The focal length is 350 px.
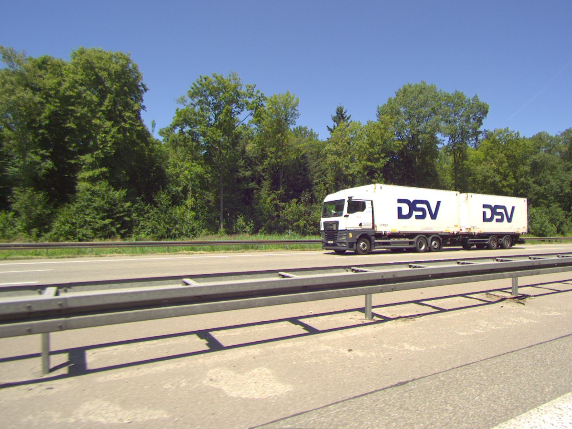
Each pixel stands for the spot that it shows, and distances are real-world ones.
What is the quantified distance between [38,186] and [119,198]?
981cm

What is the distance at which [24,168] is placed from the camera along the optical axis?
32.7 meters

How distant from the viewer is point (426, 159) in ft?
202

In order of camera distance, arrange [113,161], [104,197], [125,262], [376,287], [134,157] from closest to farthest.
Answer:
1. [376,287]
2. [125,262]
3. [104,197]
4. [113,161]
5. [134,157]

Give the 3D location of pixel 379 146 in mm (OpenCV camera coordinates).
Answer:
(15328, -10660, 56792)

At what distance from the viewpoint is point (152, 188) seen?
4620 cm

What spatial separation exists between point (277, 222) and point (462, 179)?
138 feet

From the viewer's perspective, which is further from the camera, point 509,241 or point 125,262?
point 509,241

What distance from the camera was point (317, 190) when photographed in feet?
214

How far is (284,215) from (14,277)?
36145 millimetres

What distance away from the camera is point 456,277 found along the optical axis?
5736 millimetres

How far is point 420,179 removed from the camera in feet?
205

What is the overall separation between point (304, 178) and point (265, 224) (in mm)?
15452

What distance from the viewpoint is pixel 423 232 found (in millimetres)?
24601

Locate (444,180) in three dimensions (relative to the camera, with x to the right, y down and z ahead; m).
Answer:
(33.09, -6.75, 72.17)

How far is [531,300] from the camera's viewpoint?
640cm

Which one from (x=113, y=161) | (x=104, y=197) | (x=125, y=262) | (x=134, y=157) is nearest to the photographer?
(x=125, y=262)

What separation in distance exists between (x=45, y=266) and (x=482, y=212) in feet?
86.2

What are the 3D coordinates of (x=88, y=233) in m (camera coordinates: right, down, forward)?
(-18.31, 1.73, 33.53)

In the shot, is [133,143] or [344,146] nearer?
[133,143]

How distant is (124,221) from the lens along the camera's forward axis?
36000 millimetres

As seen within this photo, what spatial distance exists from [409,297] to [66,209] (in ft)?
117
